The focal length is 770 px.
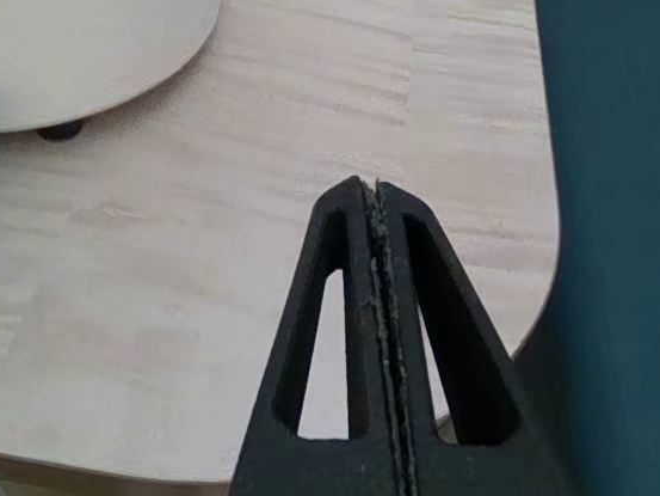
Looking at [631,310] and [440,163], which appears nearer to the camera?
[440,163]

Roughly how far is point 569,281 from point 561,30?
343mm

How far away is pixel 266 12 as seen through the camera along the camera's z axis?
15.42 inches

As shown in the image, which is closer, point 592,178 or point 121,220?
point 121,220

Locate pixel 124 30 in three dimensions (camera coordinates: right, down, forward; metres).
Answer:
(-0.080, -0.084, 0.294)

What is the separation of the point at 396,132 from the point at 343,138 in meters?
0.02

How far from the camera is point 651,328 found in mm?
583

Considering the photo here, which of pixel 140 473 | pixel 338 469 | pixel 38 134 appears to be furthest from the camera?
pixel 38 134

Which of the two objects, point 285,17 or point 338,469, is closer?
point 338,469

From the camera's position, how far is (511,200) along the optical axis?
0.32m

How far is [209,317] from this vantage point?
0.27 m

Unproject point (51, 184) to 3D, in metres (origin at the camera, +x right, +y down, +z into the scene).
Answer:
(-0.111, -0.025, 0.301)

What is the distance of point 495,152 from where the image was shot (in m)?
0.33

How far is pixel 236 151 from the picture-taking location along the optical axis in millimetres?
322

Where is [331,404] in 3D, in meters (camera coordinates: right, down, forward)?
(0.000, 0.051, 0.252)

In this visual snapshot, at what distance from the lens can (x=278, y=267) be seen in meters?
0.28

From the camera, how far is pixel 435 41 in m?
0.39

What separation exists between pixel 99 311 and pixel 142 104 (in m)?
0.11

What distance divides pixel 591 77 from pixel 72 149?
0.62 metres

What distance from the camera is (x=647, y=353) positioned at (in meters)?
0.57

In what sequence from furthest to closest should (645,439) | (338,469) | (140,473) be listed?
1. (645,439)
2. (140,473)
3. (338,469)

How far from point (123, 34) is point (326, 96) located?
0.10m

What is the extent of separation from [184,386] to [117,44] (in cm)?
13.7
